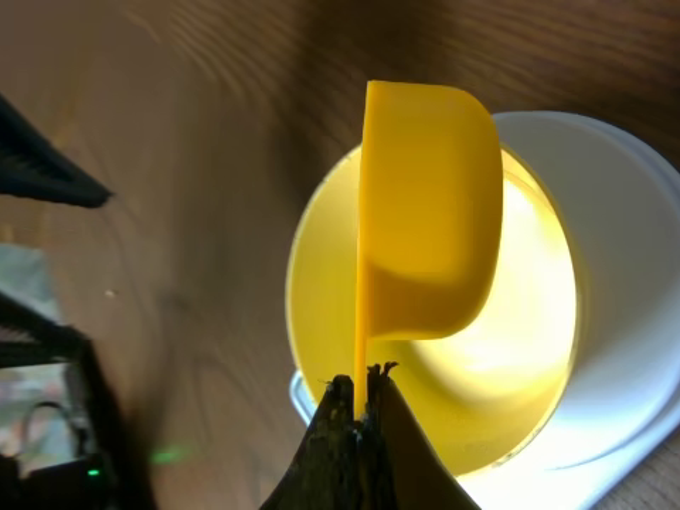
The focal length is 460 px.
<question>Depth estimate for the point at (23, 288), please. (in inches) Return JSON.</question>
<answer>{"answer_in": 35.1}</answer>
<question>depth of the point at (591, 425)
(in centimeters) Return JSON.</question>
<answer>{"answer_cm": 15.4}</answer>
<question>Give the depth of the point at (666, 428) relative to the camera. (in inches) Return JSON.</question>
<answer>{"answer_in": 6.0}</answer>
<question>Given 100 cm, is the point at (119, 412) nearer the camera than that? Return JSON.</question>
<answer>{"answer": true}</answer>
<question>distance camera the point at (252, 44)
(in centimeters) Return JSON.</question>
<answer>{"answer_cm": 38.8}</answer>
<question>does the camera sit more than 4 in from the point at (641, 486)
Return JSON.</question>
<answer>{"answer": true}</answer>
